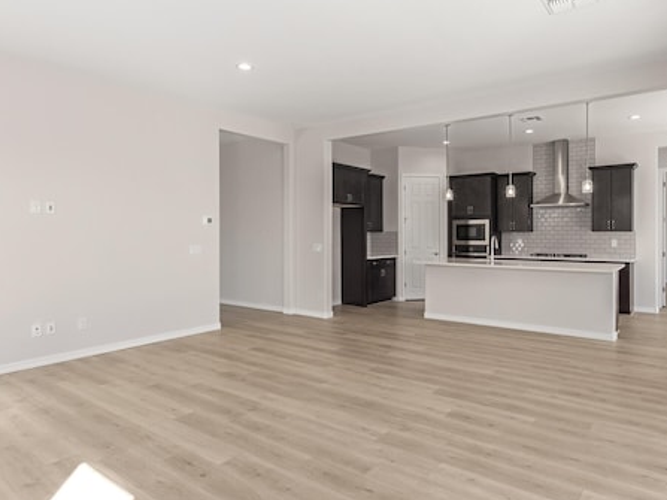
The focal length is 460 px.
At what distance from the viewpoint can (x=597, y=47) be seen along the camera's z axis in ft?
12.7

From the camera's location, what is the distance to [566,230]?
790 centimetres

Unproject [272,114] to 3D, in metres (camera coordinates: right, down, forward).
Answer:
(-0.85, -1.94, 6.69)

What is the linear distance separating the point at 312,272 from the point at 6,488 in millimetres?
5071

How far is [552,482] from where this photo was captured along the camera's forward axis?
231 cm

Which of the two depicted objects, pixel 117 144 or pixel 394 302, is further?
pixel 394 302

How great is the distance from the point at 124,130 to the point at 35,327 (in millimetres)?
2261

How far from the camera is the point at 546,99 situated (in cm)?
481

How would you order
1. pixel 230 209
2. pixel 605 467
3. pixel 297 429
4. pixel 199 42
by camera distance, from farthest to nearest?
pixel 230 209 → pixel 199 42 → pixel 297 429 → pixel 605 467

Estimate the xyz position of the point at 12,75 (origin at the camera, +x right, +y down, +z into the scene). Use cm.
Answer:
(-300, -166, 467)

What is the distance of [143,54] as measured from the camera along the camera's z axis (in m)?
4.48

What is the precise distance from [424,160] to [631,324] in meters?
4.57

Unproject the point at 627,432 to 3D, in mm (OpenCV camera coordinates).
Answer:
(1897, 1173, 2848)

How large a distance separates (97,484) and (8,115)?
12.2ft

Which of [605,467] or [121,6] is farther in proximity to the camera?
[121,6]

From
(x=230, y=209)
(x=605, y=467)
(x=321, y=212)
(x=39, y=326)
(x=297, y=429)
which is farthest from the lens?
(x=230, y=209)

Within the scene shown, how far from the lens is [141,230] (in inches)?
223

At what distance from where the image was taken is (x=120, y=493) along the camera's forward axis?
245 cm

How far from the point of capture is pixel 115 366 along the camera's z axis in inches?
189

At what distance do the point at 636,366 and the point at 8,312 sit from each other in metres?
5.99

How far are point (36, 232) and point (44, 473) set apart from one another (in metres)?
2.88

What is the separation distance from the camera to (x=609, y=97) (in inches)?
177

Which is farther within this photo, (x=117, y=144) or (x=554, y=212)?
(x=554, y=212)
